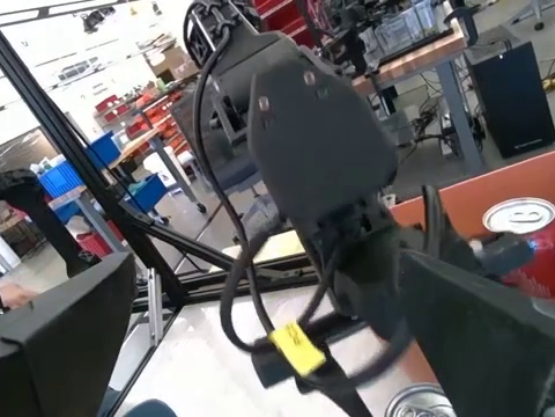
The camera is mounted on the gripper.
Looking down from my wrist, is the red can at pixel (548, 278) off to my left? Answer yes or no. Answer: no
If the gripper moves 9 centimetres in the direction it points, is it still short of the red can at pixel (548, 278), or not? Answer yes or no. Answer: yes
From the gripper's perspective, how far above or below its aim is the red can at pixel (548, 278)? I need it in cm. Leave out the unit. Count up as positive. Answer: -12.2
